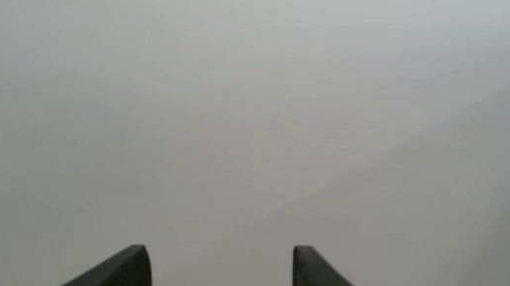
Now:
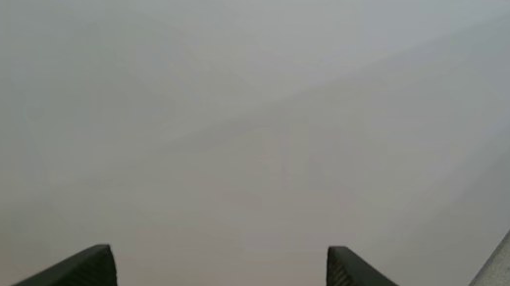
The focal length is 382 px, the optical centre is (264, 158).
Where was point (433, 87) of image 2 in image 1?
[405, 192]
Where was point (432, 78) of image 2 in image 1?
[402, 184]
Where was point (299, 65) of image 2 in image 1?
[279, 191]
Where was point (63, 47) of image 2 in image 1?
[62, 206]
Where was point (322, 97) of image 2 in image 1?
[305, 216]
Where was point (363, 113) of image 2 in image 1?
[346, 224]
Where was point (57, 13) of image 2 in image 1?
[57, 177]
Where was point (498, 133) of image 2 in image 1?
[477, 223]
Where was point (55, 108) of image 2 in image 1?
[55, 262]
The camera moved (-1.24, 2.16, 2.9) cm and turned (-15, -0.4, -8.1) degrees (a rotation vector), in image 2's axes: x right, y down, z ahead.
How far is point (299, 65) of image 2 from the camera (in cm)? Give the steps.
Same point in image 1: (279, 191)
Lens distortion: small
With the camera's turn undone = (279, 191) rotated by (15, 0.4, 8.1) degrees = (284, 93)
Shift in y = 93 - 65 = 28 px
Pixels from centre = 93 - 158 = -65 px
Depth = (focal length · move down - pixels from centre · move ahead) / shift = (382 · 2.16 - (-65) · 2.9) / 28 = (825.12 - (-188.5)) / 28 = 1013.62 / 28 = 36.2 cm
